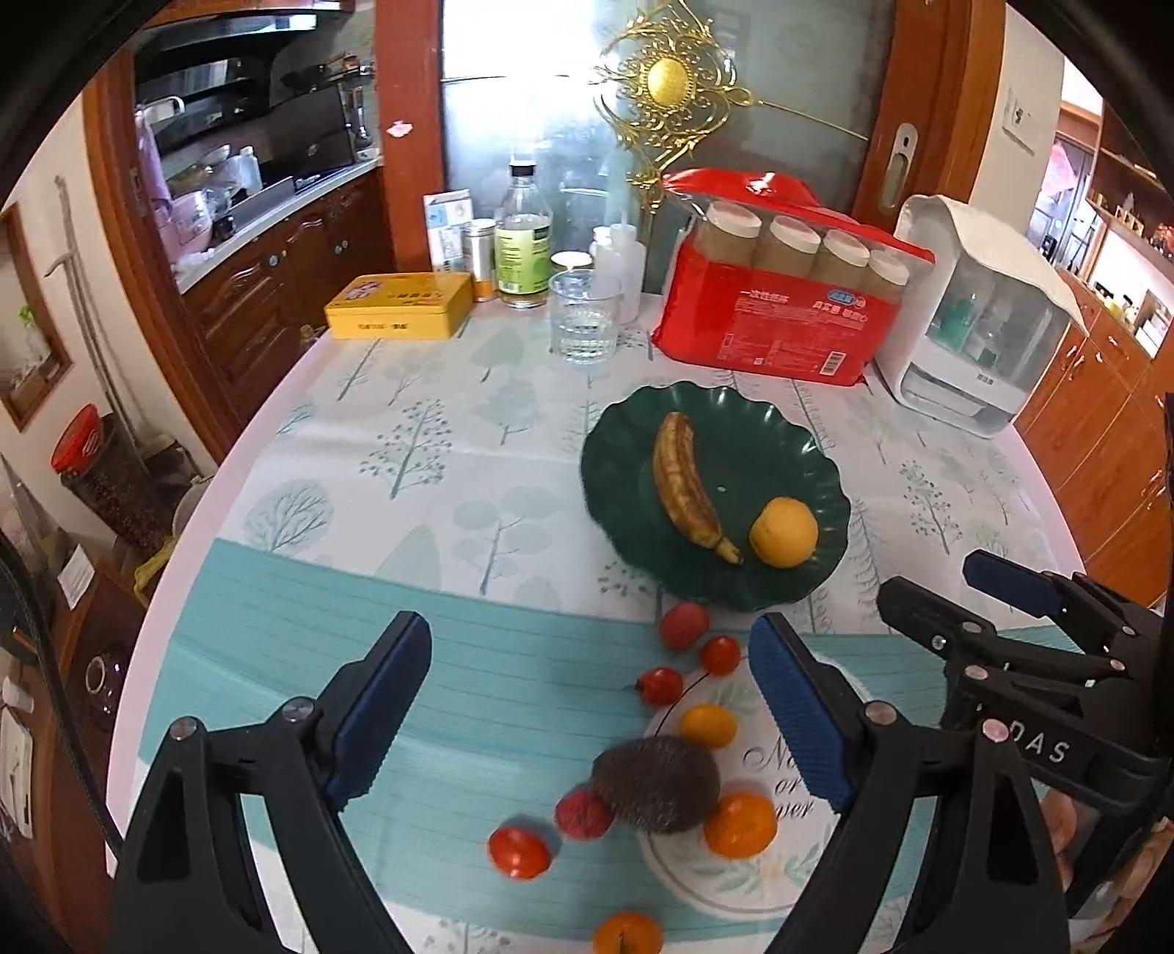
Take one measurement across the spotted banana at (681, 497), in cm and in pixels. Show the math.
Physical size: about 3.7 cm
Endpoints: (661, 505), (705, 488)
Size in pixels = sqrt((705 - 661)^2 + (505 - 488)^2) = 47 px
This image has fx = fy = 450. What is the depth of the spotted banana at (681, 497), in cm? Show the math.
Depth = focal length * physical size / size in pixels = 450 * 3.7 / 47 = 35.4 cm
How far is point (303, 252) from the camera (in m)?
1.218
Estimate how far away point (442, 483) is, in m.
0.376
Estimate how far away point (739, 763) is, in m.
0.248
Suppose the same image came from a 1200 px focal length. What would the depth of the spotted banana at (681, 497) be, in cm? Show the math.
Depth = focal length * physical size / size in pixels = 1200 * 3.7 / 47 = 94.5 cm
